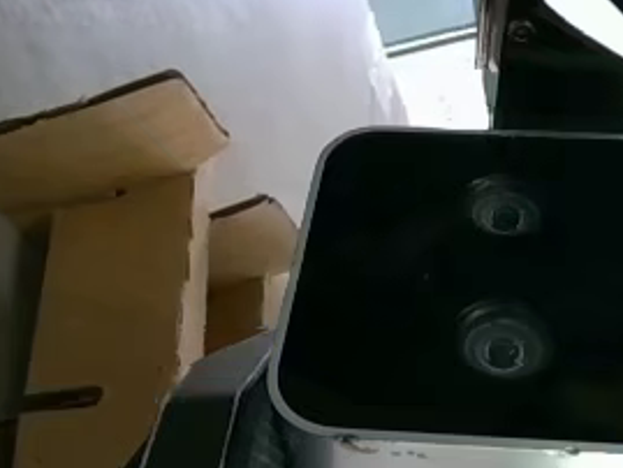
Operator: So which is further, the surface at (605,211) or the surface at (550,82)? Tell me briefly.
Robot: The surface at (550,82), by depth.
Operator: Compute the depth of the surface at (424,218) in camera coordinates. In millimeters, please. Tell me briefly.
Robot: That's 97 millimetres.
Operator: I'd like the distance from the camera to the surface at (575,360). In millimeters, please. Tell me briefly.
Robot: Somewhere near 83 millimetres.
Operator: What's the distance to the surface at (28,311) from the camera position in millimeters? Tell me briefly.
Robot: I'd estimate 177 millimetres.
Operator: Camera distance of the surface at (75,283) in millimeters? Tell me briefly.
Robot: 170 millimetres from the camera.
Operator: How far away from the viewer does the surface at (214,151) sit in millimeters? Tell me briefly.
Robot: The surface at (214,151) sits about 175 millimetres away.
